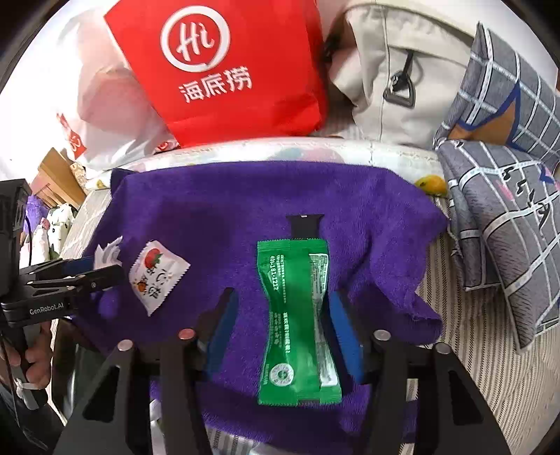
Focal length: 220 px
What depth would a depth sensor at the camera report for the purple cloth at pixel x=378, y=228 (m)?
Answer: 0.149 meters
